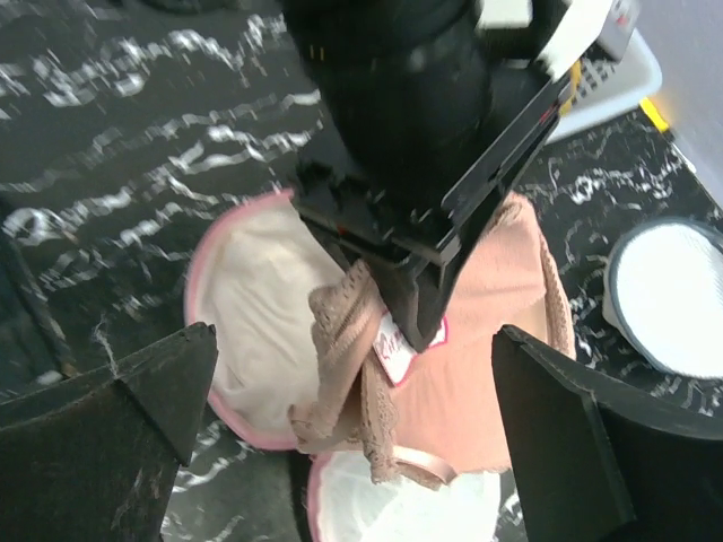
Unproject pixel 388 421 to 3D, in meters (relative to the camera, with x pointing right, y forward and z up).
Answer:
(0.011, 0.198, -0.061)

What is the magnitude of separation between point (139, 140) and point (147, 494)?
38.8 cm

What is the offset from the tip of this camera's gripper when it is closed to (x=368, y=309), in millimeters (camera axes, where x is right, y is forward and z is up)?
(6, 42, 4)

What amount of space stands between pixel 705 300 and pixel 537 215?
0.190m

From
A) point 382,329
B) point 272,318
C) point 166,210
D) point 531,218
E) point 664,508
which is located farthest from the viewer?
point 166,210

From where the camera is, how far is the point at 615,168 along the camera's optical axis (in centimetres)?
57.8

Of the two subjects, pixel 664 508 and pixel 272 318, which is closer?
pixel 664 508

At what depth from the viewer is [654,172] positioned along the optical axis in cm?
59.6

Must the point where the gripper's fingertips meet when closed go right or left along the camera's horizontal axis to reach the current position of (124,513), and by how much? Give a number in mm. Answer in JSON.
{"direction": "left", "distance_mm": 42}

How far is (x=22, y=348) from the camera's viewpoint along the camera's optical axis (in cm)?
35.3

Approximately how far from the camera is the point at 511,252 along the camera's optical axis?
0.753 ft

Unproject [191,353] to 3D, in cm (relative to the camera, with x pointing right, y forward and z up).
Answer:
(-4.4, 12.8, -2.2)

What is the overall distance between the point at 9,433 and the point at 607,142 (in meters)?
0.653

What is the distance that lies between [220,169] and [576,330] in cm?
37.5

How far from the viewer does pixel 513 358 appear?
0.415 feet

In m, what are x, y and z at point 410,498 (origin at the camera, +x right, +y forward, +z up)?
(0.039, 0.382, -0.180)

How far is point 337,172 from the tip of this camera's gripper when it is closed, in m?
0.062

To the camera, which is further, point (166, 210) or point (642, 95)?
point (642, 95)

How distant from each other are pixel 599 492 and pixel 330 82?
4.94 inches

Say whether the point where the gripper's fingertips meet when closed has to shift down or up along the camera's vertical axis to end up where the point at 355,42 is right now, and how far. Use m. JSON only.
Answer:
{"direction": "up", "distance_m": 0.081}

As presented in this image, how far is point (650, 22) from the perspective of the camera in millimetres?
606

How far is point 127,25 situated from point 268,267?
11.43 inches

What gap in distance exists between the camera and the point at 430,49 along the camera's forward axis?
0.136 m

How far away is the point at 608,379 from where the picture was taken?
9.5 centimetres

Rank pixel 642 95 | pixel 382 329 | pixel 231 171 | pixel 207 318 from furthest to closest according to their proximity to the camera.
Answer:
pixel 642 95
pixel 231 171
pixel 207 318
pixel 382 329

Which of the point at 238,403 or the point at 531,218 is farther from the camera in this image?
the point at 238,403

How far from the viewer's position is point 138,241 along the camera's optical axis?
1.307 feet
